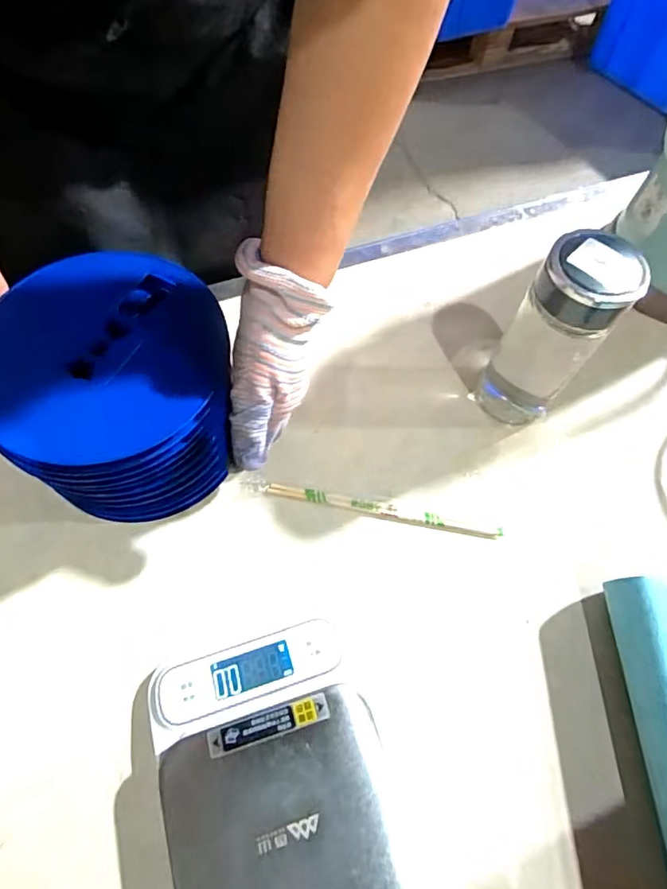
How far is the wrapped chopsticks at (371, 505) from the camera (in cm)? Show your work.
Edges: (240, 480), (502, 535)
Real span ~ 22.4 cm
Span in the image = sqrt((502 - 240)**2 + (535 - 480)**2) = 268 px
Focal length ~ 530 px
Distance = focal length * real span / span in the image = 530 * 22.4 / 268 = 44.3 cm
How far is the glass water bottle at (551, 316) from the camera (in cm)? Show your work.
Edges: (624, 239), (481, 408)
Real span ~ 17.6 cm
Span in the image = sqrt((624 - 481)**2 + (408 - 239)**2) = 221 px
Distance = focal length * real span / span in the image = 530 * 17.6 / 221 = 42.2 cm
